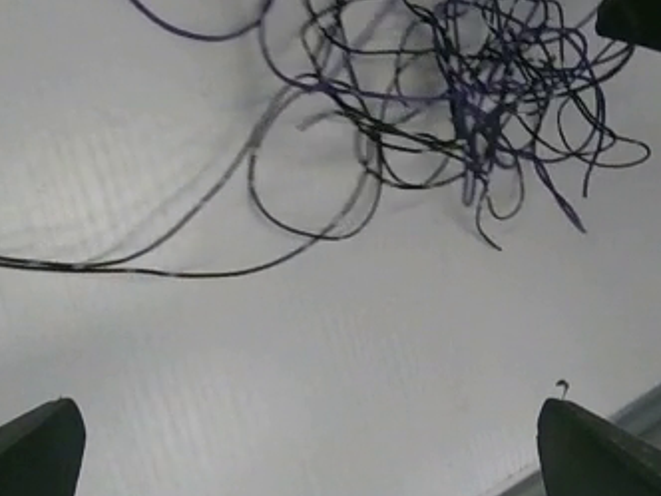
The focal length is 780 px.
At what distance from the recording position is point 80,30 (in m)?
0.26

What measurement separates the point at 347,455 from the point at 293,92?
150 mm

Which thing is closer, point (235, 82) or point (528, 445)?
point (235, 82)

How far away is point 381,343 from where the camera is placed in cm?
33.2

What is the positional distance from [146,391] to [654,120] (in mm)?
313

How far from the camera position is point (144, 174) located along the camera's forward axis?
27.4cm

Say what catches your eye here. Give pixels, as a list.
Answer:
- cables (470, 36)

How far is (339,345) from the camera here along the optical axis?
31.9 centimetres

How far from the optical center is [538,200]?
38.2cm

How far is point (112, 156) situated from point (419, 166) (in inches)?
5.30

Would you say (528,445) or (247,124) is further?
(528,445)

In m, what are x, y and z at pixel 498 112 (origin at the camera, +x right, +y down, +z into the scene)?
(0.075, -0.061, 0.365)

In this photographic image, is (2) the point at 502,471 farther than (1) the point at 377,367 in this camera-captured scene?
Yes

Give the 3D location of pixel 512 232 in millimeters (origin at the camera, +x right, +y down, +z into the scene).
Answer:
(85, -7, 373)

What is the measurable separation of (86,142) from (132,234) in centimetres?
3.4

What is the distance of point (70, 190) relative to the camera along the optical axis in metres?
0.26

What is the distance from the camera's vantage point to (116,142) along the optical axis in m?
0.27

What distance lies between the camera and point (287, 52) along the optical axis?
0.31 meters
